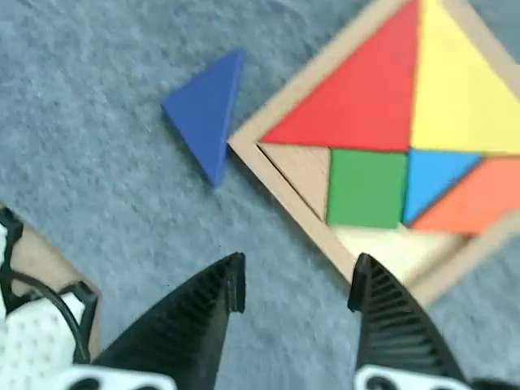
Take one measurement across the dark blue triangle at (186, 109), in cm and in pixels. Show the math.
Physical span ≈ 3.3 cm
Edge pixels: (162, 105), (231, 118)
Span in pixels = √((231 - 162)² + (118 - 105)²) = 70 px
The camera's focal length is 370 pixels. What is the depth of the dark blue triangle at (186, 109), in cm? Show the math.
Depth = focal length × physical span / span in pixels = 370 × 3.3 / 70 = 17.4 cm
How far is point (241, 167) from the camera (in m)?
0.184
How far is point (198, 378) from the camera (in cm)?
7.9
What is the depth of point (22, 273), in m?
0.195
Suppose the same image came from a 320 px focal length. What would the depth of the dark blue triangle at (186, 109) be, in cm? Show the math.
Depth = focal length × physical span / span in pixels = 320 × 3.3 / 70 = 15.1 cm
